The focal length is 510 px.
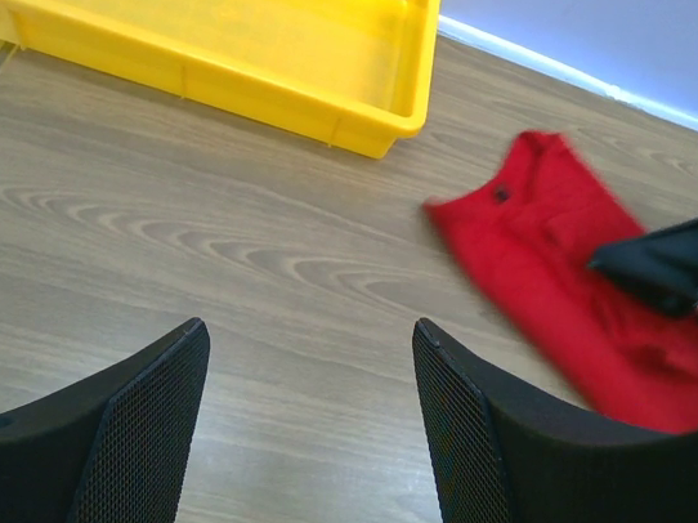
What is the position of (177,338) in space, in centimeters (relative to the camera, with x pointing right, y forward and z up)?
(-4.3, 12.4, -1.9)

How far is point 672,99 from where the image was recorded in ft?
1.97

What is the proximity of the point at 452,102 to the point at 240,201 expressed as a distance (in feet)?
0.80

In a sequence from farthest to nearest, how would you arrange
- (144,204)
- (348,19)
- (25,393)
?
(348,19)
(144,204)
(25,393)

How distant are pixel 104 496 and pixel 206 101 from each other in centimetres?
37.5

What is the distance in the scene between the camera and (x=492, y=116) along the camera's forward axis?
0.51 metres

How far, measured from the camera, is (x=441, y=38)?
0.54 meters

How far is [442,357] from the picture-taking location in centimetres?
11.6

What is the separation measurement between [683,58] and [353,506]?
0.57m

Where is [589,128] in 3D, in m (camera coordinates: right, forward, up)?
(0.255, 0.544, 0.142)

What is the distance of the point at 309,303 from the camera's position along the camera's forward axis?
1.209 feet

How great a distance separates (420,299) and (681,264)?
20.0cm

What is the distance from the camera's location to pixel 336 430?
1.100 ft

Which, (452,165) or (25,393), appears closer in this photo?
(25,393)

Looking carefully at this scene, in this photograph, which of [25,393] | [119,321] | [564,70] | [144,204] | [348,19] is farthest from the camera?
[564,70]

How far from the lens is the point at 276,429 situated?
32.4cm

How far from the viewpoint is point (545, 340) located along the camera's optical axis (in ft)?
1.34

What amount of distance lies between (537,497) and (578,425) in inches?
0.61

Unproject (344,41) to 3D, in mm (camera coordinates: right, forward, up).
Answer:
(-5, 491, 213)

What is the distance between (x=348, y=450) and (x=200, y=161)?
0.24m

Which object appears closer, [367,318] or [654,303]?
[367,318]

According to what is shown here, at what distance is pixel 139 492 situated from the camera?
9.5 cm

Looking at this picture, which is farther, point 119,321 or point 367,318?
point 367,318
